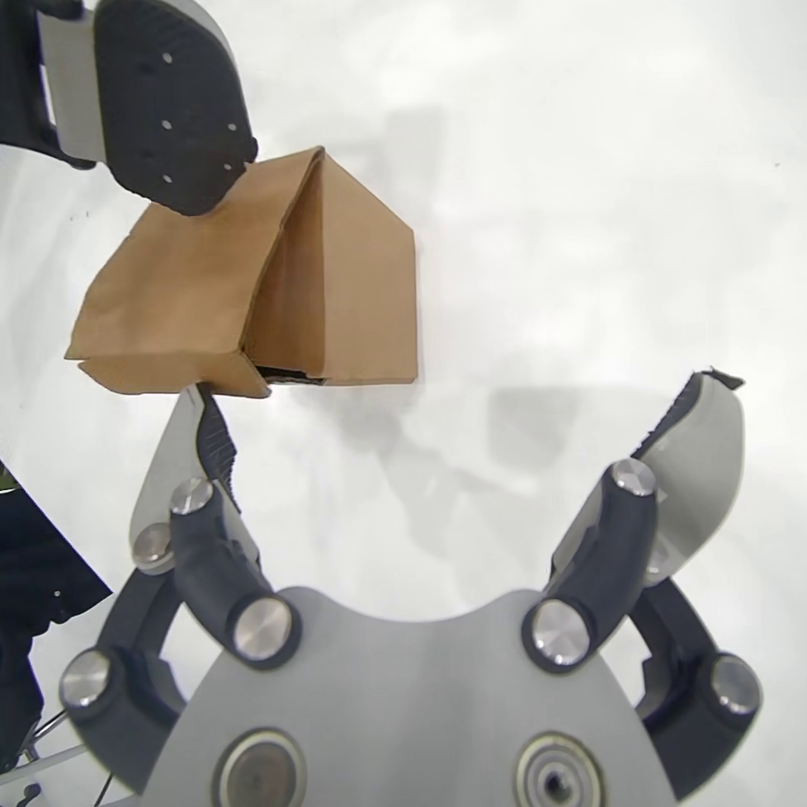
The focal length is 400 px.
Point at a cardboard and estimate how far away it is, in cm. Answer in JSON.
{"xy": [296, 282], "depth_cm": 13.7}
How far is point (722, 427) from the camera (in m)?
0.087
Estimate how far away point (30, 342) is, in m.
0.342
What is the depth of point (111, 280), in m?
0.145
